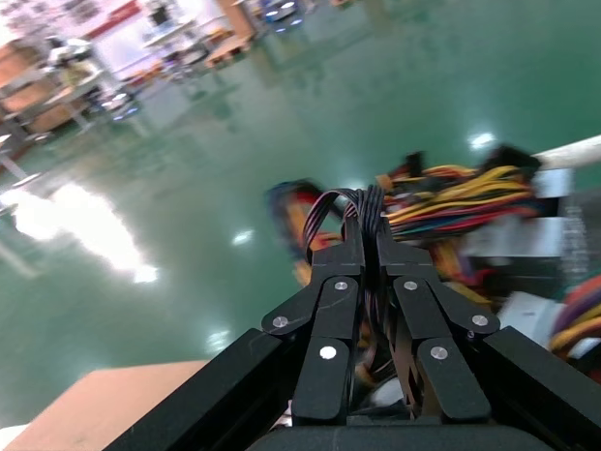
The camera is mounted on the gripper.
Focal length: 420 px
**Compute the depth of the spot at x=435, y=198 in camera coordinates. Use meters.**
0.256 m

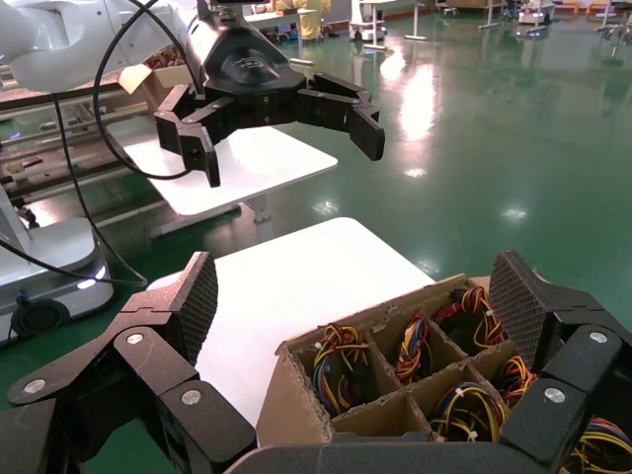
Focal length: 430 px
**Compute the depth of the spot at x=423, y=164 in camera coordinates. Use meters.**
2.899 m

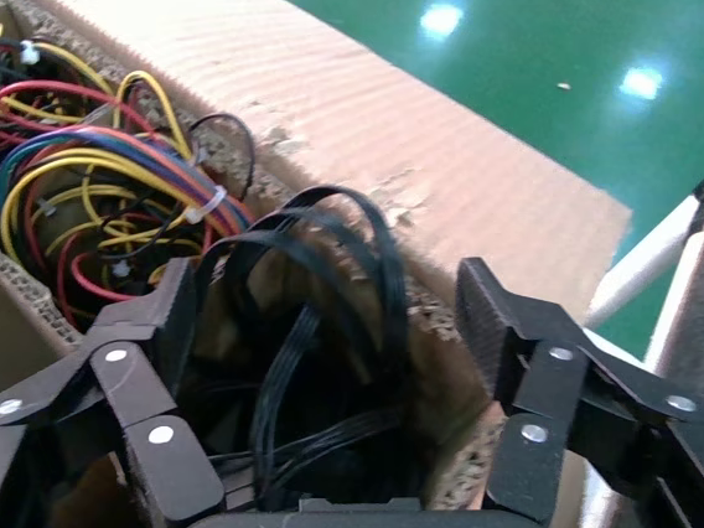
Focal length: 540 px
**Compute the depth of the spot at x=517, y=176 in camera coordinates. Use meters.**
0.239 m

